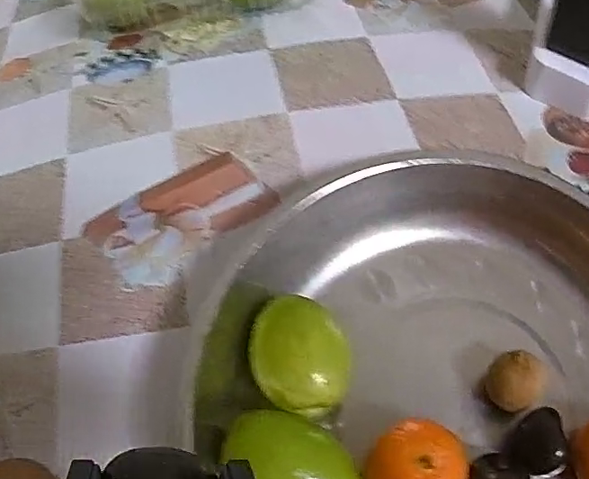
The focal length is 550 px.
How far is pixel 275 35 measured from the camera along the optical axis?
0.357 meters

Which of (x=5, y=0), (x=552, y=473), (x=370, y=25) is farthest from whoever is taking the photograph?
(x=5, y=0)

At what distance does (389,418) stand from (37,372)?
16.8cm

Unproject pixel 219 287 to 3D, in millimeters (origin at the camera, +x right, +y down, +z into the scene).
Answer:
(-31, 20, 226)

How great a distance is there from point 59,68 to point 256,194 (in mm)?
189

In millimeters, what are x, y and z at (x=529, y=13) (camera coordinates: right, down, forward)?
(184, -173, 368)

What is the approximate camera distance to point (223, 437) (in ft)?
0.674

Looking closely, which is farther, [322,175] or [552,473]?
[322,175]

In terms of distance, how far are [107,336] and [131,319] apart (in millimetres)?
14

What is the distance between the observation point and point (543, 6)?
1.090 ft

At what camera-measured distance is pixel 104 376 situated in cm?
24.0

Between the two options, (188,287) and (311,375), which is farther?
(188,287)

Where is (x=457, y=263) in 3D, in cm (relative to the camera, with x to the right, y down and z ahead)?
(7.9, 0.9, 25.9)

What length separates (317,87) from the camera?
0.328 m

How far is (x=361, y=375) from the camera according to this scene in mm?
235

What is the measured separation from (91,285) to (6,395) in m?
0.071

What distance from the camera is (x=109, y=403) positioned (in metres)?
0.232

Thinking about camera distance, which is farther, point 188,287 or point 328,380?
point 188,287

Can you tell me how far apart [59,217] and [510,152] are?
25.7 cm

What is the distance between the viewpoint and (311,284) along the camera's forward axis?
25.4 centimetres

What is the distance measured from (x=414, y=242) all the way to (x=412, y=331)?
4.4 centimetres

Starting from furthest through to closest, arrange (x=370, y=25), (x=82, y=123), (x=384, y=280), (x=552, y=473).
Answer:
(x=370, y=25) > (x=82, y=123) > (x=384, y=280) > (x=552, y=473)

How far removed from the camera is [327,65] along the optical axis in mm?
339
